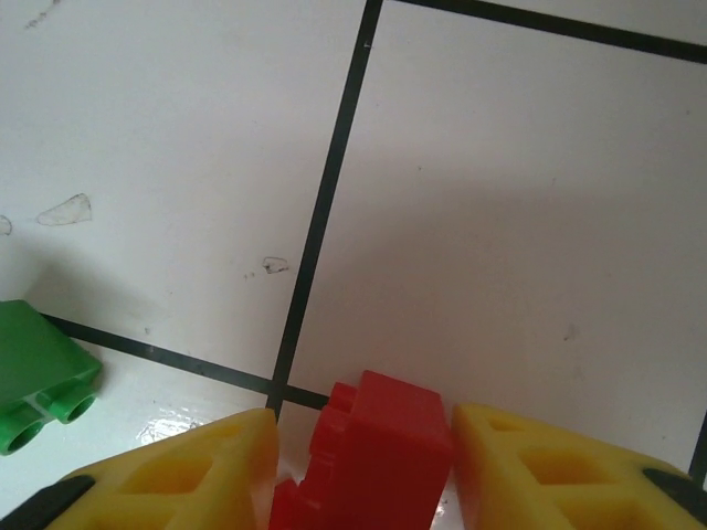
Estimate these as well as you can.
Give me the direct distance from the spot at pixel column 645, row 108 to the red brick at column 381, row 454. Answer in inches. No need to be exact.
~4 in

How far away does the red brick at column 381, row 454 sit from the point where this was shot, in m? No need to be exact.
0.08 m, roughly.

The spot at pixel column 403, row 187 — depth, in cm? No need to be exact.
The depth is 10 cm.

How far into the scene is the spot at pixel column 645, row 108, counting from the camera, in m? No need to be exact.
Estimated at 0.10 m.

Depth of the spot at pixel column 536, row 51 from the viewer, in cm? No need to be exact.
I'd say 10 cm.

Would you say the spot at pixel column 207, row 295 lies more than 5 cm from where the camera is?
Yes.

